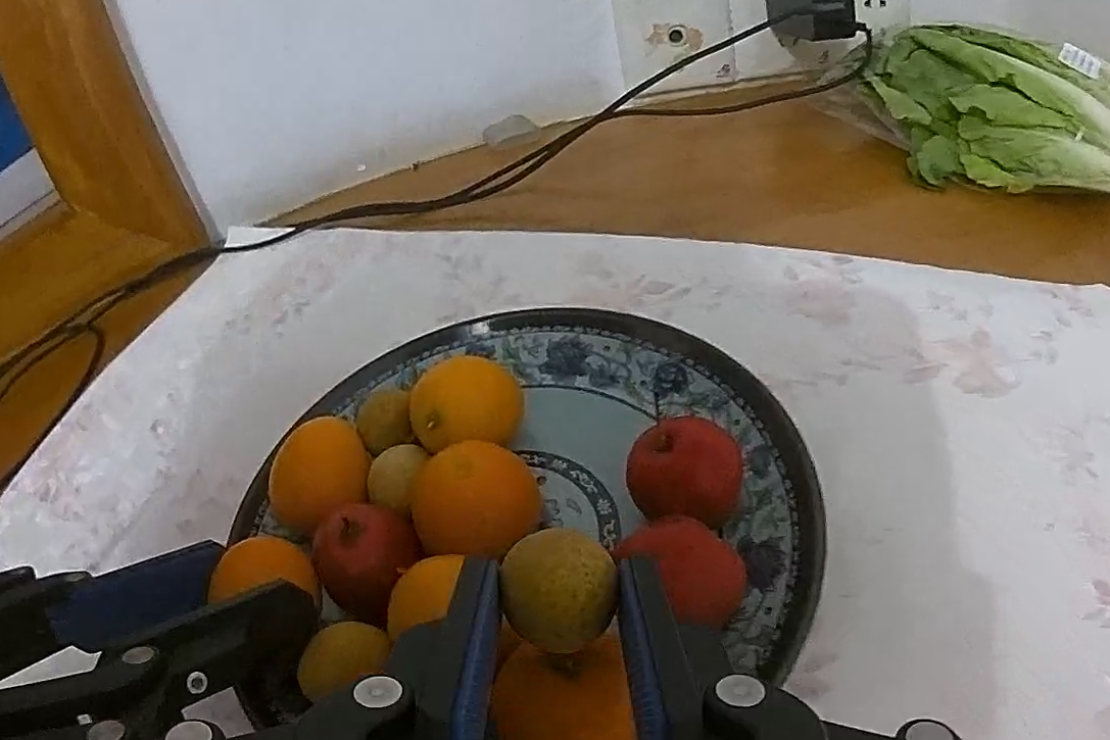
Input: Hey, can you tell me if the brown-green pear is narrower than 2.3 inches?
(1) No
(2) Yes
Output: 2
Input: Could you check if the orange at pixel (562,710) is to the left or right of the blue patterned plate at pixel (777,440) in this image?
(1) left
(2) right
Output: 1
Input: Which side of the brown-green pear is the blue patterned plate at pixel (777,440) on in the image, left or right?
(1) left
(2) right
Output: 2
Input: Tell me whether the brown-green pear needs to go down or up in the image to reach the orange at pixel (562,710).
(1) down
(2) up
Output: 1
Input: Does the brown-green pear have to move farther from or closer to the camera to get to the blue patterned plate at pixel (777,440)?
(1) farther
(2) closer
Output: 1
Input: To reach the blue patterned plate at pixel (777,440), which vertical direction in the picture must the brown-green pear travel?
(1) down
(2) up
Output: 2
